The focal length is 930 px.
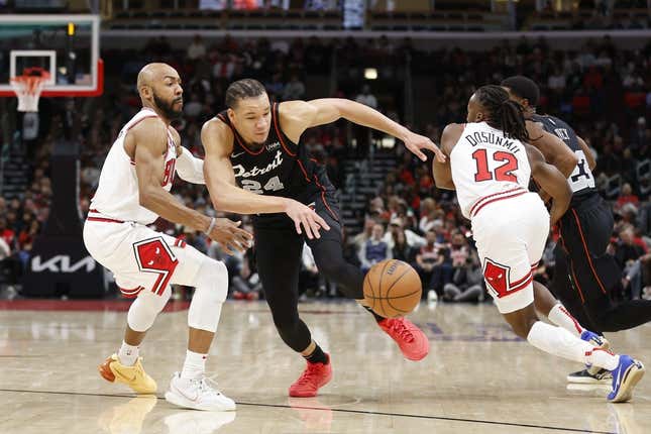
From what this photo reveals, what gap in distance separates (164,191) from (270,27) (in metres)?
20.4

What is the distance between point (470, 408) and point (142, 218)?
2062 mm

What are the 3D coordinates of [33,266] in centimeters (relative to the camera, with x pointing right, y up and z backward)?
(-435, -75, -1386)

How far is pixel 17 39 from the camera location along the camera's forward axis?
44.6ft

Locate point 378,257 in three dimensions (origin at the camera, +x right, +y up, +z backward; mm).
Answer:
(822, -628, -14273)

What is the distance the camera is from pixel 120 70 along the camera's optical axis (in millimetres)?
23531

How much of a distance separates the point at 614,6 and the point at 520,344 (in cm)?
1887

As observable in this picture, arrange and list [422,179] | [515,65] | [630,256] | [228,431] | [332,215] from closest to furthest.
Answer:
[228,431]
[332,215]
[630,256]
[422,179]
[515,65]

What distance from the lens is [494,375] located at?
6102 mm

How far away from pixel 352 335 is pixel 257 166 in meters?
4.02

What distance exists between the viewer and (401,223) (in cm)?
1476

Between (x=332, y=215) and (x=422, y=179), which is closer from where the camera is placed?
(x=332, y=215)

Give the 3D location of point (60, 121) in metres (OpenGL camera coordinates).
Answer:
(-4.40, 1.58, -15.41)

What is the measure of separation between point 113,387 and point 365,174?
1392 cm

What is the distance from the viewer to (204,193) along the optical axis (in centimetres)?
1756

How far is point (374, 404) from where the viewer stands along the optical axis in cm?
498

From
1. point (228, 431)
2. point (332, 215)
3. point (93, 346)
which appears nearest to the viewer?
point (228, 431)

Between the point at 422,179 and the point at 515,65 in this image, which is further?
the point at 515,65

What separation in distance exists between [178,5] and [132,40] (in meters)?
3.32

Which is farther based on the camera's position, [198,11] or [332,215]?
[198,11]

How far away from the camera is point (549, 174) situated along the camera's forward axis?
5.28 m

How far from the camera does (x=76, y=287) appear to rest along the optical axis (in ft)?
45.2

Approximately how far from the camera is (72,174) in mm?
13875
